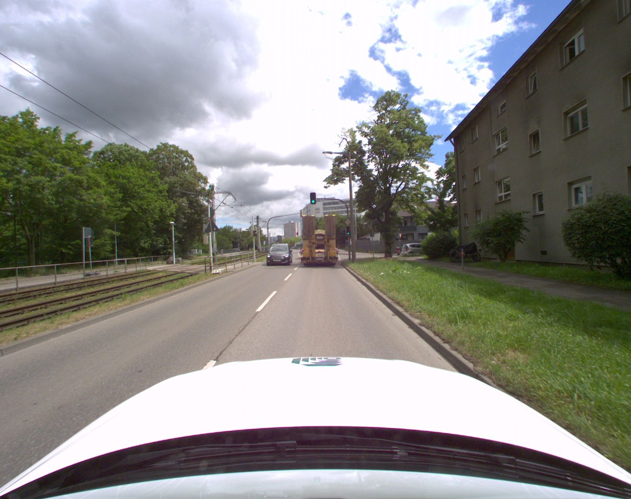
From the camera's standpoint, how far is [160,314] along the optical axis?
6920mm

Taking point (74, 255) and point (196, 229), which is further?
point (196, 229)

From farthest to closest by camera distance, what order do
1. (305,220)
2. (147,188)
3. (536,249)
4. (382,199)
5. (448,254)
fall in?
(147,188) → (382,199) → (448,254) → (305,220) → (536,249)

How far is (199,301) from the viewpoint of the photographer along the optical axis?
8.58 meters

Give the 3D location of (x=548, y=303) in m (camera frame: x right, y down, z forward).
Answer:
(4.07, 0.92, 5.37)

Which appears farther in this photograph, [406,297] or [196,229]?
[196,229]

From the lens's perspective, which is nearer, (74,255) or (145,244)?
(74,255)

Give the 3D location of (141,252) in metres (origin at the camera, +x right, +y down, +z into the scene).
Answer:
(-22.56, 0.32, 38.87)

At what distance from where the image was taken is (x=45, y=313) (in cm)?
741

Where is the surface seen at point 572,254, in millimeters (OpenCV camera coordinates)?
(7295, 144, 8688)

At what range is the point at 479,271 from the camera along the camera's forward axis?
40.2 feet

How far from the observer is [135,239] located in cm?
3479

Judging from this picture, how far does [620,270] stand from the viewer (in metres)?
8.20

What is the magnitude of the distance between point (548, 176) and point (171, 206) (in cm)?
3876

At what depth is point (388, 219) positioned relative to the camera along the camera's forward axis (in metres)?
25.2

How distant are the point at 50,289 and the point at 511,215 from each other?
21.1m

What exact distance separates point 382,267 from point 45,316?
12501 mm

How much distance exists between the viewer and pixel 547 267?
12.1 metres

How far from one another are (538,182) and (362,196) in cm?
1126

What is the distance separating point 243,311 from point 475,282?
19.6 feet

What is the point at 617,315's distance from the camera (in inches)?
172

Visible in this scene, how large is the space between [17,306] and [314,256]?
14346mm

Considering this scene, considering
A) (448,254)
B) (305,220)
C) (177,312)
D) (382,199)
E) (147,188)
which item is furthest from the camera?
(147,188)
